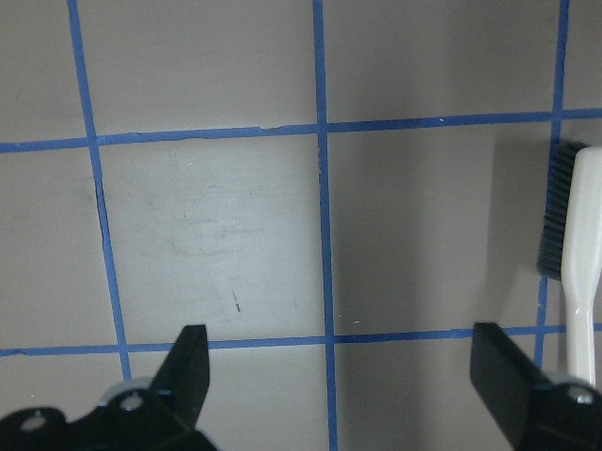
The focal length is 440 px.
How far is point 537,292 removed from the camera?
1.606 ft

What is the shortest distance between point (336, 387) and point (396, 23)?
1.319ft

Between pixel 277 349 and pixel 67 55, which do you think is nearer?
pixel 67 55

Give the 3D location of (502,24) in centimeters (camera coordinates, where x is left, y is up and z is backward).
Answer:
(-19.0, 19.5, -42.9)

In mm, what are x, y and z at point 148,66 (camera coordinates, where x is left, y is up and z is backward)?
(161, 158, -440)

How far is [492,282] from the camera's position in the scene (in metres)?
0.487

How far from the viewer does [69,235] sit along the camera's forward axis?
0.478 m

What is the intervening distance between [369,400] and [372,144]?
299 mm

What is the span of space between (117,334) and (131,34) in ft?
1.068

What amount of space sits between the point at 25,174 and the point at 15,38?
13.5 centimetres

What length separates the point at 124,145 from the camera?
457mm

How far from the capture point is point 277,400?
0.521 m

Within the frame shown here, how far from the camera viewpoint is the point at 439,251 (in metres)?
0.480

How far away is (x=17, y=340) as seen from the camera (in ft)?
1.660

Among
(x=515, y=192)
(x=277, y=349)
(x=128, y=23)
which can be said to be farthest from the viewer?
(x=277, y=349)

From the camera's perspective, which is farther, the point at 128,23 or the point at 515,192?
the point at 515,192

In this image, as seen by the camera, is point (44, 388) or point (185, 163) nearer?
point (185, 163)

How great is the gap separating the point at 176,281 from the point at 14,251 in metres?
0.180

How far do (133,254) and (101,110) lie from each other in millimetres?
154

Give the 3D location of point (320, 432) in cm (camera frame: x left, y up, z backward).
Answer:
(-1.4, -25.1, -52.9)

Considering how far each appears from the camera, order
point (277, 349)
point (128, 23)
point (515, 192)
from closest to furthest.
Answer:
1. point (128, 23)
2. point (515, 192)
3. point (277, 349)

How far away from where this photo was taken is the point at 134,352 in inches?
20.02

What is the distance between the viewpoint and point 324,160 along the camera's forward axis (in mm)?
459
